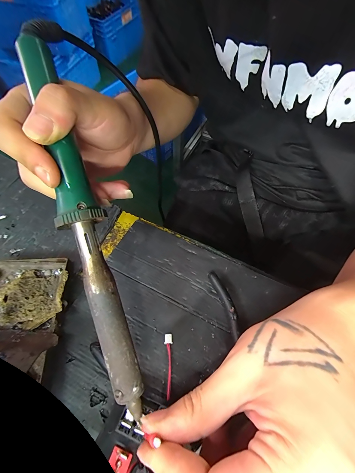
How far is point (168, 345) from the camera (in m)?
0.181
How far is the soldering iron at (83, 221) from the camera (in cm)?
14.3
